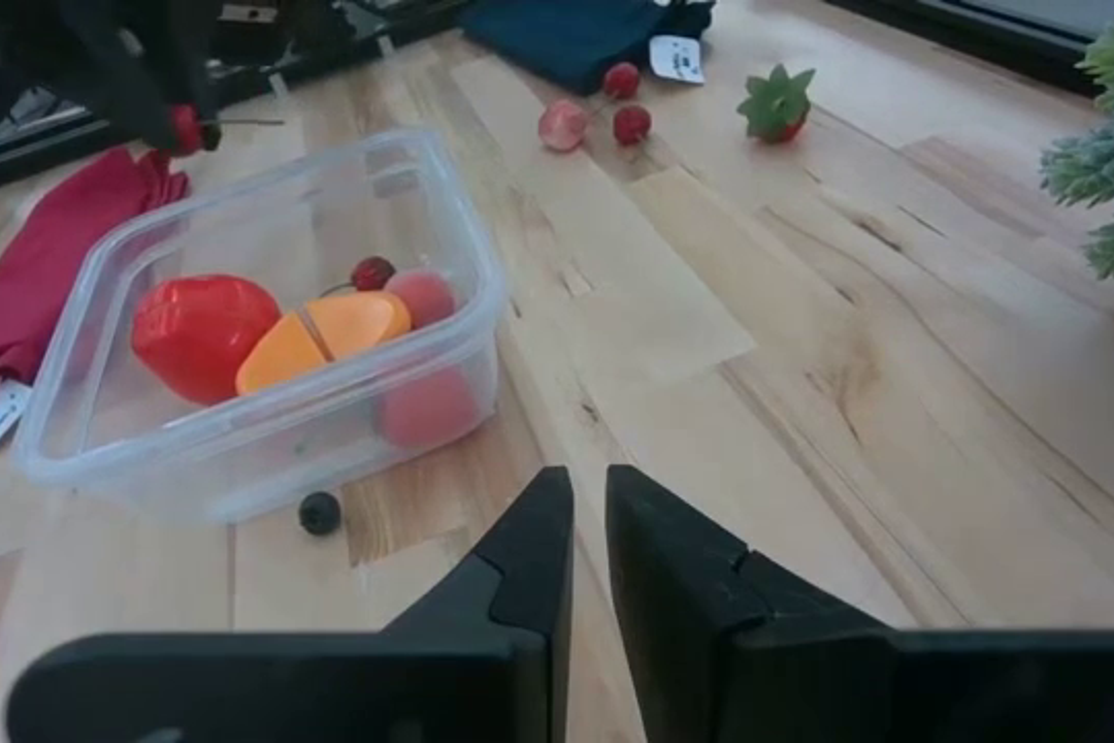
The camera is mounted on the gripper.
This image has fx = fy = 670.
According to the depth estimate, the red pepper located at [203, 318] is 279 millimetres from the camera.
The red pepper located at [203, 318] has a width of 51 millimetres.
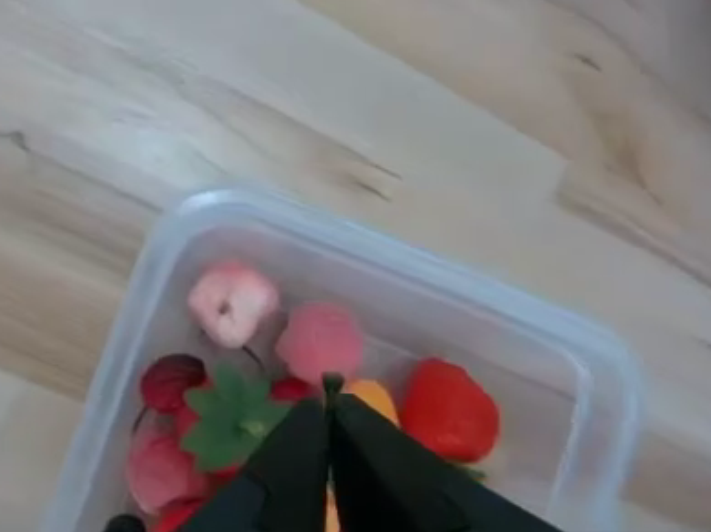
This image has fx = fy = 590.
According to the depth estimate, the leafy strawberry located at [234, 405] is 194 millimetres from the camera.
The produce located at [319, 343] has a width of 30 millimetres.
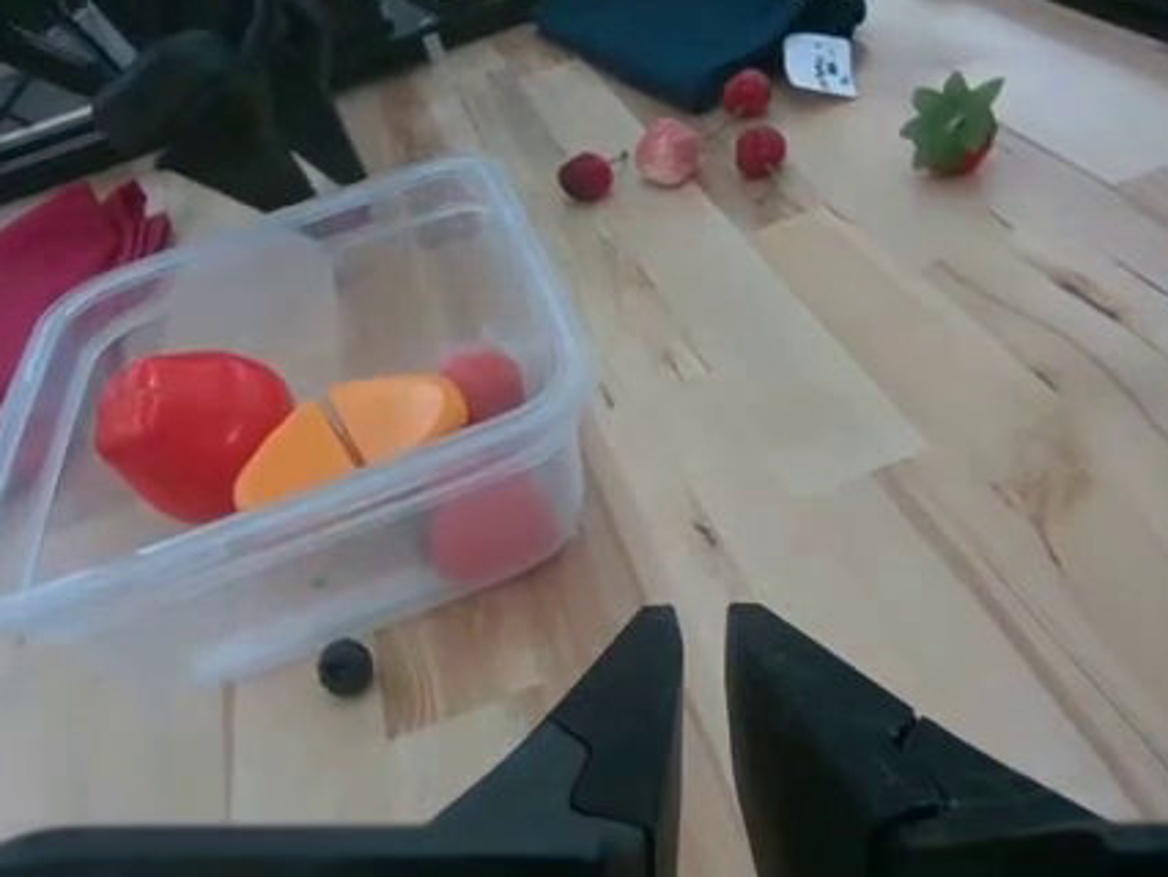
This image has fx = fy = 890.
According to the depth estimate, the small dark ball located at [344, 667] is 247 millimetres from the camera.
